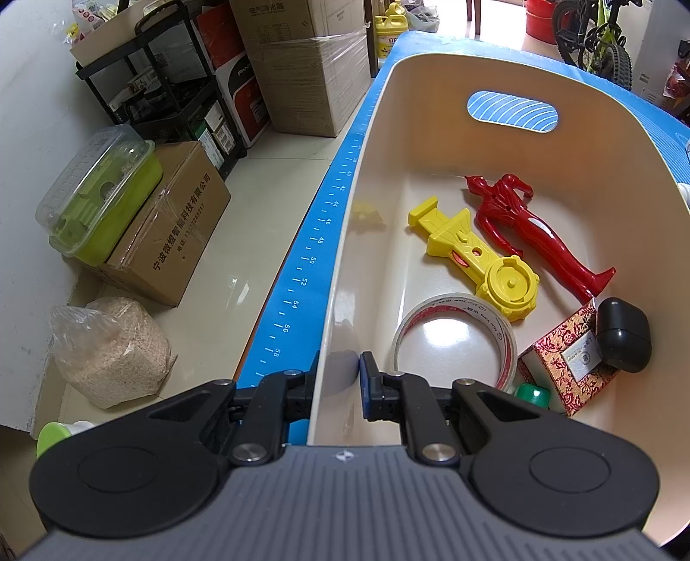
> Can you estimate how far the yellow toy launcher seen at column 475, row 259 is from pixel column 208, row 125? Measure in meters. Roughly is fine. Reply in plain English.
Just about 0.88 meters.
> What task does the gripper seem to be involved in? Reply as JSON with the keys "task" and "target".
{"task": "gripping the wall of a bin", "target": "cream plastic bin"}
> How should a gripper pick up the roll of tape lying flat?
Pinch its ring wall, one finger inside
> What distance is the red patterned box seen at column 565, row 358 from the camera at? Measure in meters. Roughly is fine. Reply in plain English.
About 0.15 meters.
> How far away from the viewer does the glossy cream plastic bin seen at column 539, row 78 sit? Measure in meters. Roughly is fine. Reply in plain English.
Approximately 0.17 meters.
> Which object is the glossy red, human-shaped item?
A toy figure
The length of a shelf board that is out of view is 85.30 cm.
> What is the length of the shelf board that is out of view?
85.30 cm
